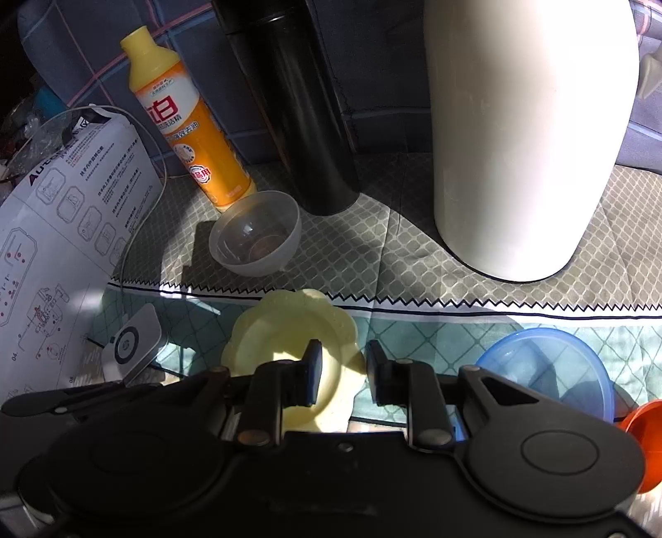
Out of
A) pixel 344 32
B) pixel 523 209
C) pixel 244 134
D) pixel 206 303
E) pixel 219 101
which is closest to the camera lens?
pixel 523 209

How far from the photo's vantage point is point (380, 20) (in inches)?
7.93

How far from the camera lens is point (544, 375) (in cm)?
17.6

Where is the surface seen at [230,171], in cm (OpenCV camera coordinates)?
(-11.9, -10.7, 29.8)

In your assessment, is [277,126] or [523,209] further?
[277,126]

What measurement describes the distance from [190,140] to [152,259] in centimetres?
17.4

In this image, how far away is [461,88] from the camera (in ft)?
0.45

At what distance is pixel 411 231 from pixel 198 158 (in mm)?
219

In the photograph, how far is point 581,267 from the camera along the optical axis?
211mm

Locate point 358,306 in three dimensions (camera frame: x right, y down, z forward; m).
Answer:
(0.012, 0.027, 0.244)

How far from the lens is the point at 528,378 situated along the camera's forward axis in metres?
0.18

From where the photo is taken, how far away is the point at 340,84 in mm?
275

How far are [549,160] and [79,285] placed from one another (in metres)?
0.50

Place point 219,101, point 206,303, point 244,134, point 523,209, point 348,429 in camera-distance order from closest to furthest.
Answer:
point 523,209, point 348,429, point 206,303, point 219,101, point 244,134

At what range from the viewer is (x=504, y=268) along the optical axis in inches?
8.68

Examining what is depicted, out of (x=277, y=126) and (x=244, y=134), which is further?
(x=244, y=134)

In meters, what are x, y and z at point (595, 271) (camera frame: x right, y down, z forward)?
(0.222, -0.001, 0.204)

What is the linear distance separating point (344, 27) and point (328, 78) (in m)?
0.07

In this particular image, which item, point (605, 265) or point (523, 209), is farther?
point (605, 265)

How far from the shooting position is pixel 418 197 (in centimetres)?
29.4

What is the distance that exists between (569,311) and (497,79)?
0.597 ft

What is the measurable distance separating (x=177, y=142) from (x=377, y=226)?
0.21 m

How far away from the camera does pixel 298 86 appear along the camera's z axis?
0.20m
